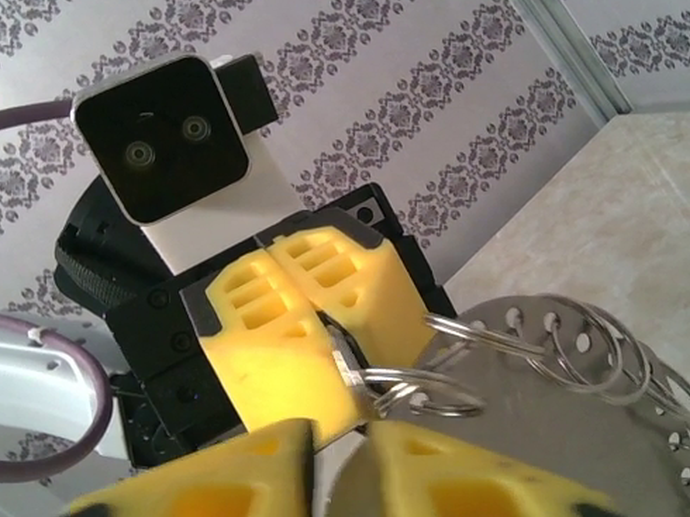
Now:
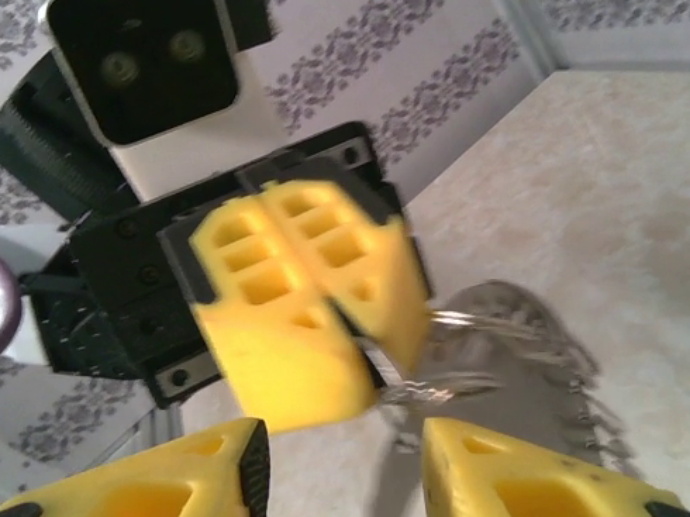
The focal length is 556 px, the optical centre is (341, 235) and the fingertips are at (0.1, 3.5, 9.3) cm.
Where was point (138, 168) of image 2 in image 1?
[166, 244]
